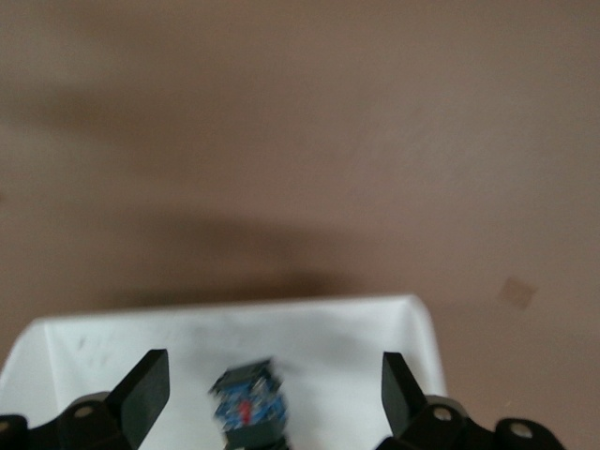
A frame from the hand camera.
- Estimate the camera's range to the surface at (x=88, y=339).
- 262 millimeters.
- please estimate depth for the red button at (x=246, y=411)
- 221 millimeters.
- Could you estimate how far the drawer at (x=355, y=348) is from the camera?
- 240 millimeters.
- If I'm looking through this camera, how far away is the surface at (x=174, y=115)?
- 368 millimeters.
- For this image, determine the depth of the surface at (x=284, y=40).
- 348 millimeters.
